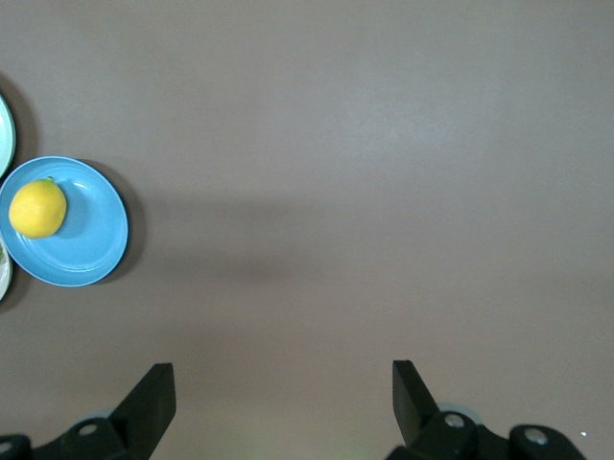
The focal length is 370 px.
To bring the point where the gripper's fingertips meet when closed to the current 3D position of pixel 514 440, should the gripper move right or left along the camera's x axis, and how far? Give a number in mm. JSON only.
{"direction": "right", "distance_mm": 65}

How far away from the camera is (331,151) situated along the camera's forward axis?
533 millimetres

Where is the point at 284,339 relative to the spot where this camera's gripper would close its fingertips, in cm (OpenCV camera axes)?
(-2.9, 11.5, 43.4)

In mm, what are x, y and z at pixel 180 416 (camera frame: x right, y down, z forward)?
(-221, 318, 634)

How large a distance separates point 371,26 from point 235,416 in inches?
25.30

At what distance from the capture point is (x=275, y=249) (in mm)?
567

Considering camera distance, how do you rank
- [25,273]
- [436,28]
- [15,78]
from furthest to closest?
[25,273]
[15,78]
[436,28]

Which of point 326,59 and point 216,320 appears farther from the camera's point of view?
point 216,320

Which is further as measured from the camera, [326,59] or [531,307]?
[531,307]

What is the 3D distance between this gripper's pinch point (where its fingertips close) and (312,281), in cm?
41.2

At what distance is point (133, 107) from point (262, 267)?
0.980ft

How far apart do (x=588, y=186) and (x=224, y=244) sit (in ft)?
1.77

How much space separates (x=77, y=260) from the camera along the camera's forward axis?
574 millimetres

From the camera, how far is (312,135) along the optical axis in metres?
0.53

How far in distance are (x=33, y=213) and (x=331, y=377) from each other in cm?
50.4

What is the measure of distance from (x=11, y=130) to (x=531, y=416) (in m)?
0.92

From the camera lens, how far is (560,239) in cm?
54.7

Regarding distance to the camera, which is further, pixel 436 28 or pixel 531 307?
pixel 531 307

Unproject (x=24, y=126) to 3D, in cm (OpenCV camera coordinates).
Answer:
(-42.0, -15.6, 54.2)

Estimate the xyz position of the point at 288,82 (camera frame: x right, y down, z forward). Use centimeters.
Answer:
(-2.9, -20.7, 51.6)

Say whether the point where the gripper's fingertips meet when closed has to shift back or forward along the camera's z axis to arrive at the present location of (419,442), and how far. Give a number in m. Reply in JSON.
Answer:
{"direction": "back", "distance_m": 0.069}

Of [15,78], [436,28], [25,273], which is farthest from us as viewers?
[25,273]

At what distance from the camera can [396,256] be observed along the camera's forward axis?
0.56m

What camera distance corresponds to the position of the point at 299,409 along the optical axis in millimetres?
622

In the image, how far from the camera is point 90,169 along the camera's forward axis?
0.53 meters

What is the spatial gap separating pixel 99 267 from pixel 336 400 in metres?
0.43

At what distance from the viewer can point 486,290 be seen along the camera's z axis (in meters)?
0.57
